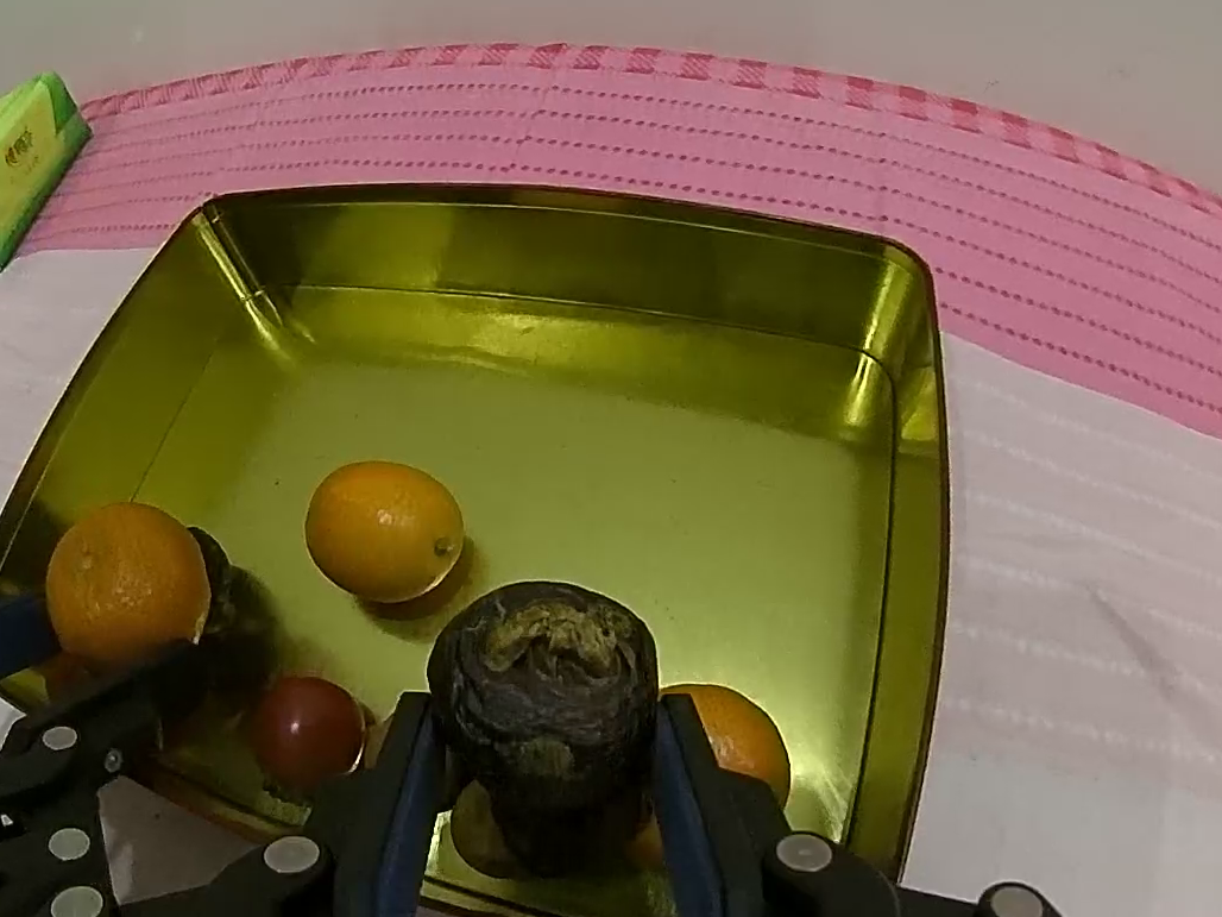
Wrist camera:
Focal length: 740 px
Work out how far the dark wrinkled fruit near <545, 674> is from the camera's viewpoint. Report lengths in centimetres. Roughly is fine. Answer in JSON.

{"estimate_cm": 11}

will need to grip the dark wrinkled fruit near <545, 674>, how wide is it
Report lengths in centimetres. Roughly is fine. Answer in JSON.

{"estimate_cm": 4}

